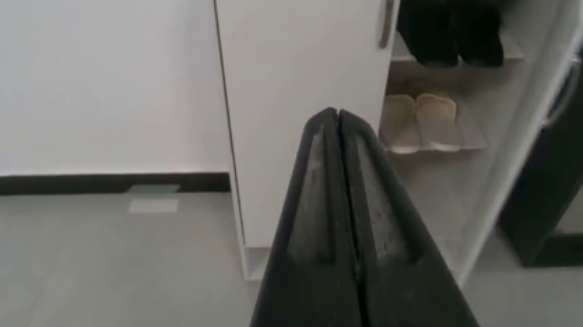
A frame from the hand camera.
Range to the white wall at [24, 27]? 100.4 centimetres
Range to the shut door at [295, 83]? 75.4 centimetres
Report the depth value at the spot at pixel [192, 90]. 115.1 centimetres
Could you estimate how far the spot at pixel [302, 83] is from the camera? 75.5 centimetres
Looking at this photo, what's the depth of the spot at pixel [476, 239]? 108.8 centimetres
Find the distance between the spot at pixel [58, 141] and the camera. 125.0 centimetres
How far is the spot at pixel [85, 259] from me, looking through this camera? 123.3 centimetres
